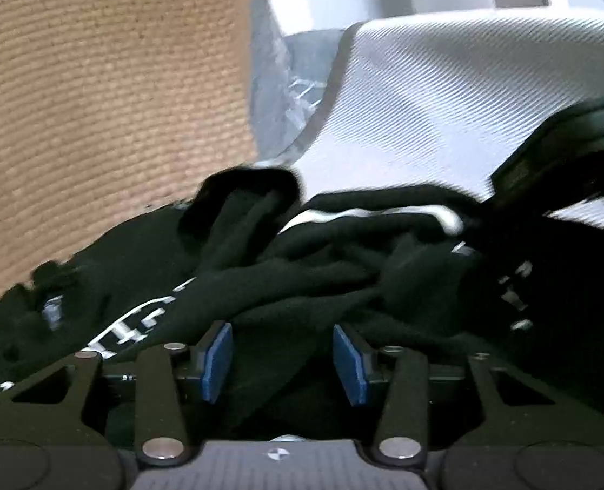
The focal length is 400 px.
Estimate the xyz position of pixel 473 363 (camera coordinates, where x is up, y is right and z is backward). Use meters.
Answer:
(-0.030, 0.043, -0.089)

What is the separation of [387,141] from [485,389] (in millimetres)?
352

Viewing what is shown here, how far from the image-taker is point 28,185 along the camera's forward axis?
340 mm

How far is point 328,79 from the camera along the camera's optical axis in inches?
20.23

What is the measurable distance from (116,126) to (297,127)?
22.8 centimetres

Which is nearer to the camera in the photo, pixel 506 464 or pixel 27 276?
pixel 506 464

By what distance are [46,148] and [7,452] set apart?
39.7 cm

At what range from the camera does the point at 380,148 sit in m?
0.389

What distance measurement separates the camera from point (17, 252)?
344 mm

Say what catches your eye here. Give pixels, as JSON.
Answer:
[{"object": "black garment", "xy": [290, 271]}]

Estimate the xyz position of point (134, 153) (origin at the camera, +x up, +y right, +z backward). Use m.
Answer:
(0.103, -0.191, -0.411)

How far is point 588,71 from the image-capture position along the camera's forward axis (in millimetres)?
293

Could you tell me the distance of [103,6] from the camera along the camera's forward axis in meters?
0.342

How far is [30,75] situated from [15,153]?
0.283 feet

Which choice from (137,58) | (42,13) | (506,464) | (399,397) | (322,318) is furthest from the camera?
(137,58)

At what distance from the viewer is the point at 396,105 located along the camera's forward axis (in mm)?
431

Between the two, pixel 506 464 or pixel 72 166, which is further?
pixel 72 166

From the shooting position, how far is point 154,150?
424mm
